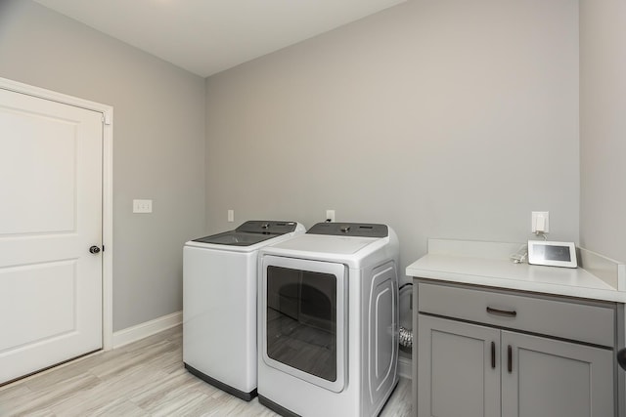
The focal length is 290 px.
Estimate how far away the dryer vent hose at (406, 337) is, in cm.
196.5
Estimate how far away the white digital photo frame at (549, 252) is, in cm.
150.7
